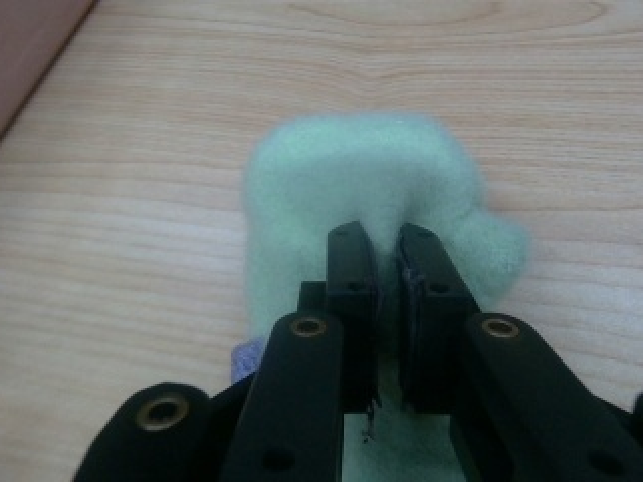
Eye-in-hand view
Q: Tell me the distance between the spot at [5, 177] and the spot at [581, 356]. Answer in cm. Reply in plain English.
A: 22.8cm or so.
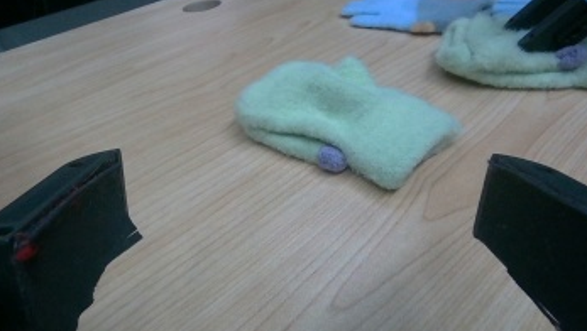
Q: Tell me the distance between the spot at [329, 223] and the spot at [153, 237]. Answer in cm. Reply in plain English.
A: 8.0cm or so.
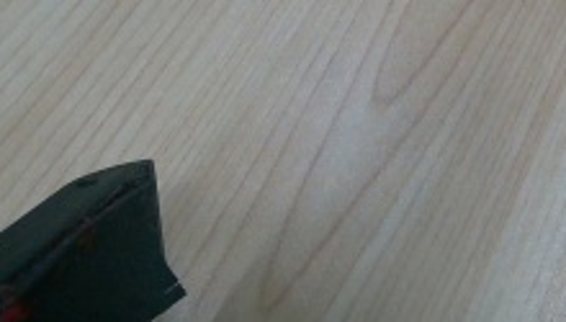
Q: Tell me the distance between the spot at [145, 292] and the spot at [21, 158]. Answer in cm. Reply in plain English.
A: 6.5cm or so.
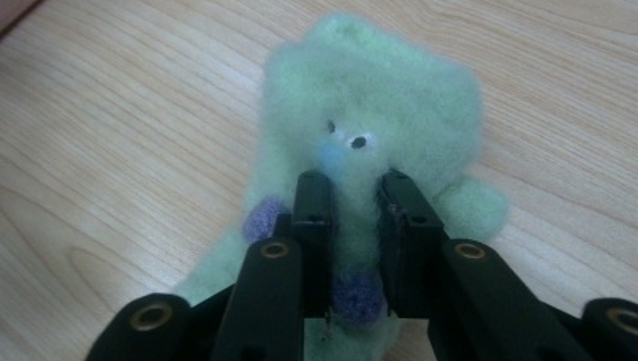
Q: Tell me the distance between the spot at [268, 46] and the spot at [372, 102]. Answer in cm. Reply in plain English.
A: 9.1cm or so.
